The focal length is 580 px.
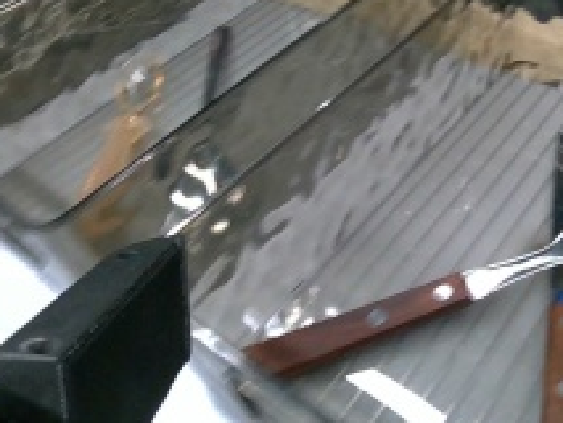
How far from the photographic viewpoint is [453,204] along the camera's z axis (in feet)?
0.861

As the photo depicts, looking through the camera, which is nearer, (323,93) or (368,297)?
(368,297)

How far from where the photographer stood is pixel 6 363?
6.5 cm

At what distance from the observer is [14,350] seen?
0.065m

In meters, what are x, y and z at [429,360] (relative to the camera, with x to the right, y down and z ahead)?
(0.057, 0.057, 0.214)

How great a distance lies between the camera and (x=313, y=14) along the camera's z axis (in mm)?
397

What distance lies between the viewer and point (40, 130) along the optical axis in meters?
0.353

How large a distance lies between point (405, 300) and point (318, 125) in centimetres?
7.3

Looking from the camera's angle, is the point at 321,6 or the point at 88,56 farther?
the point at 321,6

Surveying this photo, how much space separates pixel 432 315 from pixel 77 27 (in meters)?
0.274

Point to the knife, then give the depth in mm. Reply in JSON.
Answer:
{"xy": [561, 392], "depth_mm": 185}

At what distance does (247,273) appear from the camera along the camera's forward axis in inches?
8.39

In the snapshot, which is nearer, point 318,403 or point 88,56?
point 318,403

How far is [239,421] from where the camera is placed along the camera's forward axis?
0.213 metres

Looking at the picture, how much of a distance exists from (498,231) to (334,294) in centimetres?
7.9

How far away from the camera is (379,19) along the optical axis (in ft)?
0.897

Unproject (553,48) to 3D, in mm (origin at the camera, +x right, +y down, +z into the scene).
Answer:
(151, -91, 304)

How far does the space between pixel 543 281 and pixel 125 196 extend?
0.542 ft
